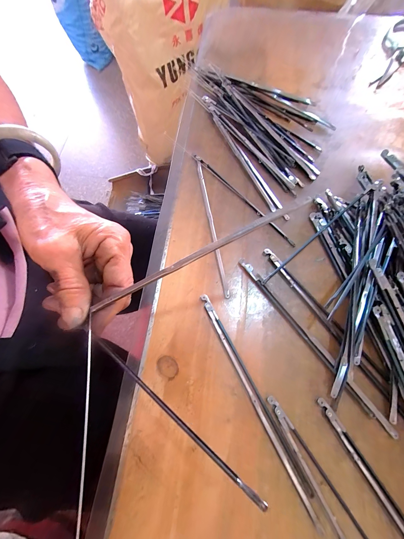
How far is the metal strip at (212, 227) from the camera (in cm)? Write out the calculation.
Endpoints: (196, 156), (227, 298)
Real size ≈ 16.4 cm
Apparent size = √((227 - 196)² + (298 - 156)²) = 145 px
Focal length ≈ 220 px
Distance = focal length × real size / apparent size = 220 × 16.4 / 145 = 24.9 cm
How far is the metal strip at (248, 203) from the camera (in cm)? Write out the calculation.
Endpoints: (196, 161), (293, 242)
Real size ≈ 14.9 cm
Apparent size = √((293 - 196)² + (242 - 161)²) = 126 px
Distance = focal length × real size / apparent size = 220 × 14.9 / 126 = 26.0 cm
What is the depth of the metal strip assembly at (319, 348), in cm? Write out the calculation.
Endpoints: (240, 261), (397, 439)
Real size ≈ 21.9 cm
Apparent size = √((397 - 240)² + (439 - 261)²) = 237 px
Distance = focal length × real size / apparent size = 220 × 21.9 / 237 = 20.3 cm
